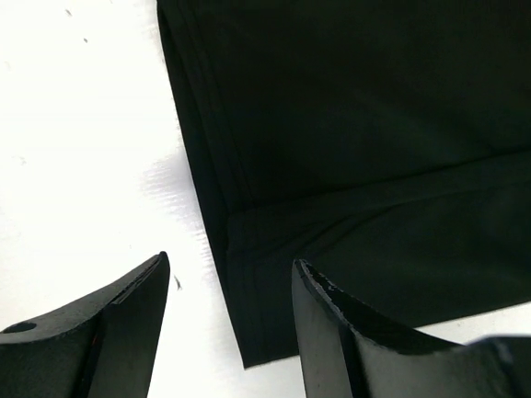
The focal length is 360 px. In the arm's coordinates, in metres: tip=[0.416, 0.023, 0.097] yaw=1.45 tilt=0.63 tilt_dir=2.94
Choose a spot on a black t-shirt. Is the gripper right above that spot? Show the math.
Black t-shirt: at (361, 133)
Going straight down, the gripper lands at: (228, 218)
Error right in the image: about 0.081 m
Error up in the image: about 0.053 m
Image right, in the arm's axes = (cos(yaw), sin(yaw)) = (cos(1.45), sin(1.45)) = (0.121, 0.993)
Image up, in the arm's axes = (-sin(yaw), cos(yaw)) = (-0.993, 0.121)
Move = error right * image right + error up * image up = 0.081 * (0.121, 0.993) + 0.053 * (-0.993, 0.121) = (-0.043, 0.087) m
Goal = tip + move = (0.416, 0.023) + (-0.043, 0.087) = (0.373, 0.110) m
Distance to move = sqrt((-0.043)^2 + 0.087^2) = 0.097 m
Lined up (within 0.02 m)? 0.097 >= 0.02, so no
